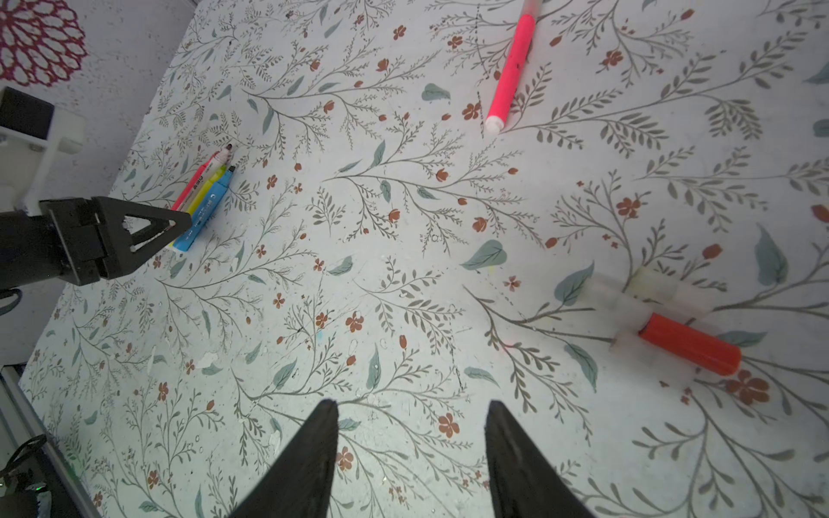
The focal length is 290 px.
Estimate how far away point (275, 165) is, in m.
0.34
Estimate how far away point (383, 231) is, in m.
0.26
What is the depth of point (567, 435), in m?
0.17
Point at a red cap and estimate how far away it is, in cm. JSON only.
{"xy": [689, 343], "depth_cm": 15.2}
